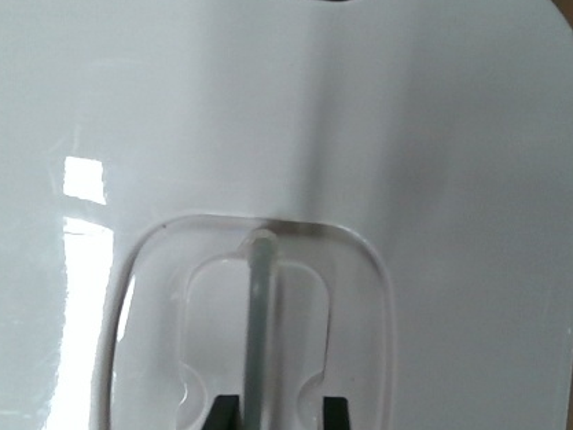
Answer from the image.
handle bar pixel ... (261, 319)
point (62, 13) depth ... 178 millimetres
